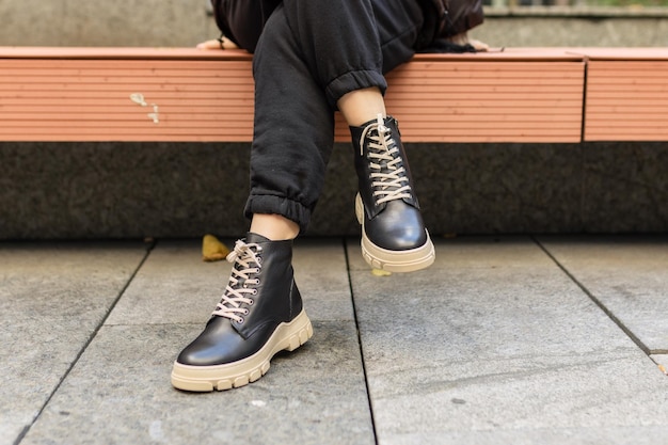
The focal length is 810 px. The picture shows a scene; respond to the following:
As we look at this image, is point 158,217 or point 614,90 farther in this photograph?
point 158,217

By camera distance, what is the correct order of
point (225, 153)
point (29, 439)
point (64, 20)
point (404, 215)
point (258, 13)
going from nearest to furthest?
point (29, 439)
point (404, 215)
point (258, 13)
point (225, 153)
point (64, 20)

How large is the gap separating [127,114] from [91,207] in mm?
536

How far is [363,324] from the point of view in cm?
196

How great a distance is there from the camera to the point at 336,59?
1.73 meters

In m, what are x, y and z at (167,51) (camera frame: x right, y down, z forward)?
(-0.48, -0.49, 2.32)

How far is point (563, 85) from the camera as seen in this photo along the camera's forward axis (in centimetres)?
227

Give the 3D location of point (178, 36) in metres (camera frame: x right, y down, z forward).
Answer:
(-0.61, -0.73, 3.21)

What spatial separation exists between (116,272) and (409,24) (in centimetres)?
111

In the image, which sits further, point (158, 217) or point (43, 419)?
point (158, 217)

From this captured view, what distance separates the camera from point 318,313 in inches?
80.7

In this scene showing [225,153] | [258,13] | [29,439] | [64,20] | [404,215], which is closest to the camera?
[29,439]

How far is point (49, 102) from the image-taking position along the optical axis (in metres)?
2.26

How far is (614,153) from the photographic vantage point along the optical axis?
2.68 metres

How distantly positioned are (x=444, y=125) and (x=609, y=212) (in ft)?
2.66

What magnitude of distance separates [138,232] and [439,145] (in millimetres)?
1042

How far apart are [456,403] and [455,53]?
117 centimetres

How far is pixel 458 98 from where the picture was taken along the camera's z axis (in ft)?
7.42

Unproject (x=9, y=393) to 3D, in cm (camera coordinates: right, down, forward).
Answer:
(-63, 33, 159)

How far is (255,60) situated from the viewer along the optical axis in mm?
1842

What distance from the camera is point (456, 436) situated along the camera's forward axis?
140cm

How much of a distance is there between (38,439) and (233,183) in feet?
4.55
